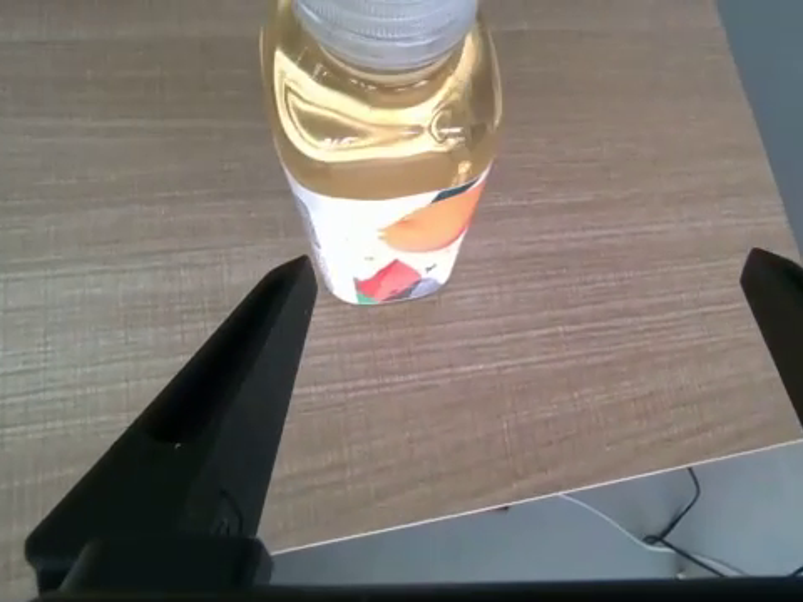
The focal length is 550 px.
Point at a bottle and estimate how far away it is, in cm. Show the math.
Pixel: (382, 151)
Endpoints: (278, 152), (494, 152)
Size in pixels = 494 − 278 = 216 px
Physical size ≈ 5.3 cm
Depth = focal length × physical size ÷ size in pixels = 550 × 5.3 ÷ 216 = 13.5 cm
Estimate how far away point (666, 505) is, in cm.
108.8
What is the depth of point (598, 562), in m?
1.029
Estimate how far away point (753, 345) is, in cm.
29.5
